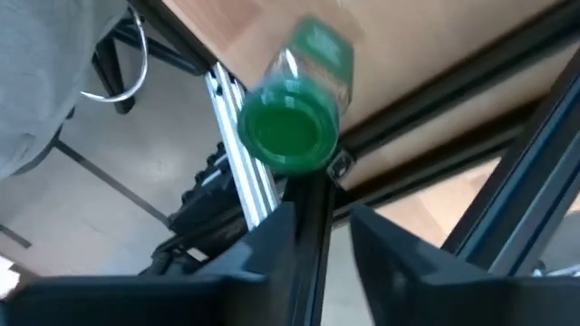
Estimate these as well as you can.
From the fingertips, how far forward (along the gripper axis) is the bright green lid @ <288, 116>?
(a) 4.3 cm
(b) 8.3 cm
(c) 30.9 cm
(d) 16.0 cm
(a) 4.3 cm
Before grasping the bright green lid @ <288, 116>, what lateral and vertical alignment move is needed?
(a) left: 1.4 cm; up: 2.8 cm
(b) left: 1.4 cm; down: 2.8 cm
(a) left: 1.4 cm; up: 2.8 cm
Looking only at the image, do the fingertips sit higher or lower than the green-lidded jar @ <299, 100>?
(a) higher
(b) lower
(b) lower
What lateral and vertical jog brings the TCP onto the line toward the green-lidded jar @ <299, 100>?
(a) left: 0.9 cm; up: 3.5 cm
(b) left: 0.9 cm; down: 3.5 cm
(a) left: 0.9 cm; up: 3.5 cm
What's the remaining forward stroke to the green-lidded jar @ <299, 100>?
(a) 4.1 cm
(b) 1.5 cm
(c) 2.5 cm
(a) 4.1 cm
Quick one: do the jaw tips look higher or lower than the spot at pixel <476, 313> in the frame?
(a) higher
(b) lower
(a) higher
